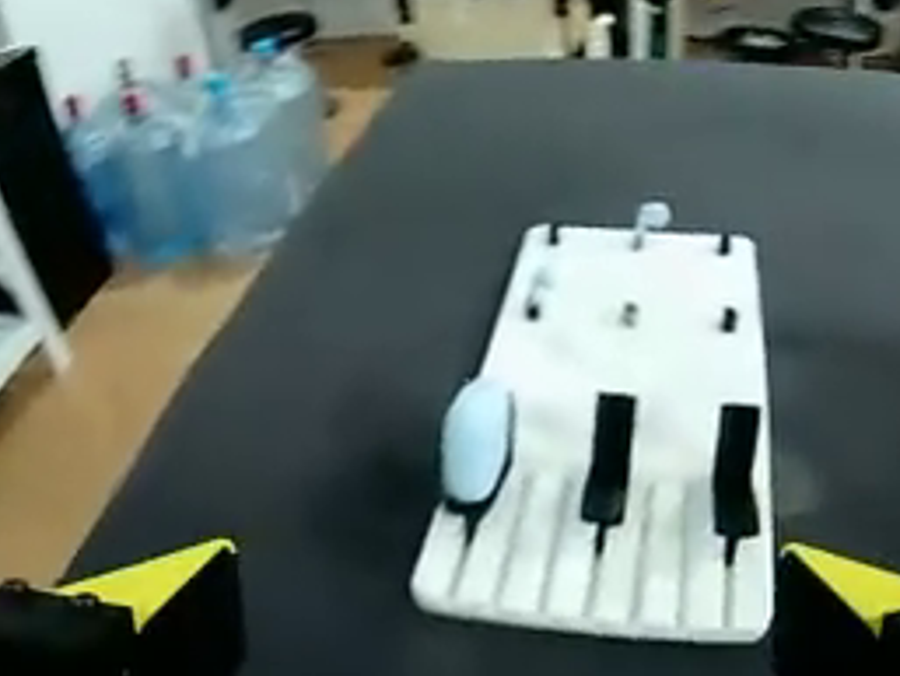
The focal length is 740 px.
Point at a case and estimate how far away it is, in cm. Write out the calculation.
Pixel: (478, 443)
Opposite edges: (467, 517), (484, 381)
Span in pixels = sqrt((484 - 467)**2 + (517 - 381)**2) = 137 px
True span ~ 6.1 cm
Depth = focal length * true span / span in pixels = 740 * 6.1 / 137 = 32.9 cm
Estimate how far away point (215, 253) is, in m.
1.907
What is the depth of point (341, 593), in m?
0.314
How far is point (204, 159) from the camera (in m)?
1.702
